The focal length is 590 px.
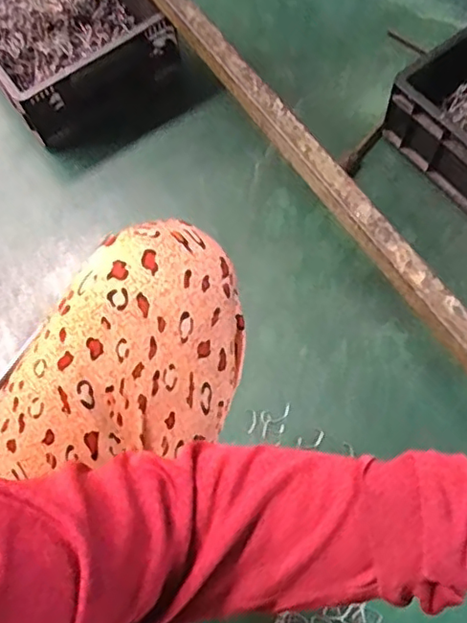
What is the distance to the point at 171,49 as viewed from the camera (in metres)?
0.844

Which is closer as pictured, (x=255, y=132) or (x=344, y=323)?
(x=344, y=323)

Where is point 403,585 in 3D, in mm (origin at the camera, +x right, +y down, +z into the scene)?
(82, 131, 295)

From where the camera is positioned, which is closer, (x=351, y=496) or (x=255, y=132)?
(x=351, y=496)

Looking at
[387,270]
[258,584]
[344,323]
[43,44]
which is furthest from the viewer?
[43,44]

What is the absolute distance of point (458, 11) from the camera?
0.947 m

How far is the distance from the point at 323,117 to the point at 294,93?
61 millimetres

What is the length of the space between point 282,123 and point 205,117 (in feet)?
0.785

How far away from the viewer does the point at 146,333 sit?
335 millimetres

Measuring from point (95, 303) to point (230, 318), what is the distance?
8.3cm

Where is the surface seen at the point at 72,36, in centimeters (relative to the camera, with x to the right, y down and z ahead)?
(-23.8, -40.5, 84.6)

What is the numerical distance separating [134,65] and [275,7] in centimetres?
29.3

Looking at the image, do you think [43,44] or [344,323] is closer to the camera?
[344,323]

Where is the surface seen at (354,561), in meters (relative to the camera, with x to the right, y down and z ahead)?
(0.059, 0.120, 0.295)

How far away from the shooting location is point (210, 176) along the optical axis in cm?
84.6

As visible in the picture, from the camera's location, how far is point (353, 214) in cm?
62.2

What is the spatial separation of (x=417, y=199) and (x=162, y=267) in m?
0.583

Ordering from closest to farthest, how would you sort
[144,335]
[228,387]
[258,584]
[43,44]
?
[258,584] < [144,335] < [228,387] < [43,44]

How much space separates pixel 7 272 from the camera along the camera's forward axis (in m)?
0.773

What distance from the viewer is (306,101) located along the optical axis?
0.886 m

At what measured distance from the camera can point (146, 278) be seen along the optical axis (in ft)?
1.088

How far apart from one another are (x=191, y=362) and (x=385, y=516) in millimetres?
133

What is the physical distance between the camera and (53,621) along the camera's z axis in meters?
0.214
